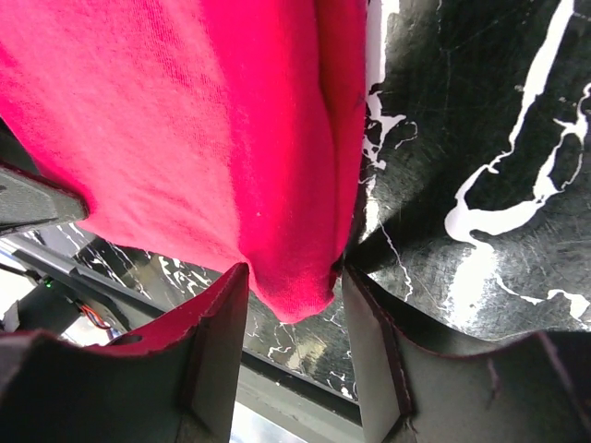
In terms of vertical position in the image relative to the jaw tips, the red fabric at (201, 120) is further up.
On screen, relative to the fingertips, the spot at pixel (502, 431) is lower.
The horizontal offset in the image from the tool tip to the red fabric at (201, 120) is 2.9 cm left.
